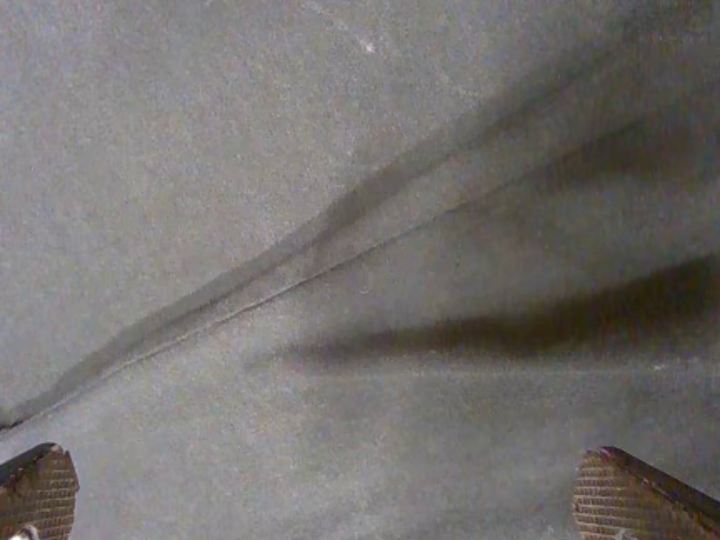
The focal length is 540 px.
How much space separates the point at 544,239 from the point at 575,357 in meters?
0.04

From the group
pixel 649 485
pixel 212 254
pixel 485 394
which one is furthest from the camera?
pixel 212 254

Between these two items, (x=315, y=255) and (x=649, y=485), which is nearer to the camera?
(x=649, y=485)

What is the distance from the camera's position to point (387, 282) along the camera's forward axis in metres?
0.18

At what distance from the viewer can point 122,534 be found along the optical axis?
10.61 inches

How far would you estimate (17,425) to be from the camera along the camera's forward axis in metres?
0.27

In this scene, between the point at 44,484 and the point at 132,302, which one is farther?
the point at 132,302

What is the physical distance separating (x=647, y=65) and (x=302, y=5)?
97 mm

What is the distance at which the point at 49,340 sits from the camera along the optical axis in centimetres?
24.7

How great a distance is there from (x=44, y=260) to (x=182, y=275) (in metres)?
0.07

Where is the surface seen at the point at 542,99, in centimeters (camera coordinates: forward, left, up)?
(15.0, -4.9, 4.6)

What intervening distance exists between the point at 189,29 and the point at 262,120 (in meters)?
0.04

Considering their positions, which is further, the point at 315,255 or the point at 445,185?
the point at 315,255

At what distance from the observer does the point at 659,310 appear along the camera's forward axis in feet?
0.51

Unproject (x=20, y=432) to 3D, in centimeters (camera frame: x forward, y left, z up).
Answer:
(27.4, 18.1, -8.7)

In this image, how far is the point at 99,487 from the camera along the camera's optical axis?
265 mm

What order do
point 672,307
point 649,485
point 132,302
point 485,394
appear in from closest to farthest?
1. point 649,485
2. point 672,307
3. point 485,394
4. point 132,302

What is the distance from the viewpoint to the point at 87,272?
0.740 feet

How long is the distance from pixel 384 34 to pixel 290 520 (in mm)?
191

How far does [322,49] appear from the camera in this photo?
0.17 m

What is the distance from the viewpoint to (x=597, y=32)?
142mm

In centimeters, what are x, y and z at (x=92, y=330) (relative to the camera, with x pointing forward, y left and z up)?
(23.5, 12.1, -2.7)

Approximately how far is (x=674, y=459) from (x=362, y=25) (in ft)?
0.52
